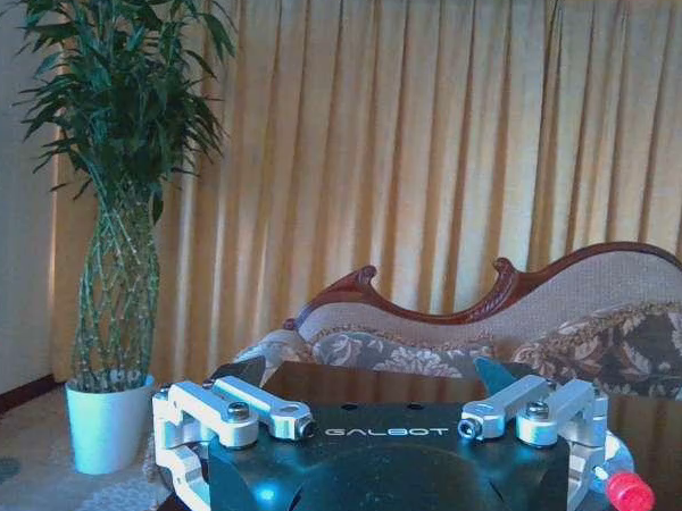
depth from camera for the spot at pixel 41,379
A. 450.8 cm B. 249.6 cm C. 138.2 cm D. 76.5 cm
B
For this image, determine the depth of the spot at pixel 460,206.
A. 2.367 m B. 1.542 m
A
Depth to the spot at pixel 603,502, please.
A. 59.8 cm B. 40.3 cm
B
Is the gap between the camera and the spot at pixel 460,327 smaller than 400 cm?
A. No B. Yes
B
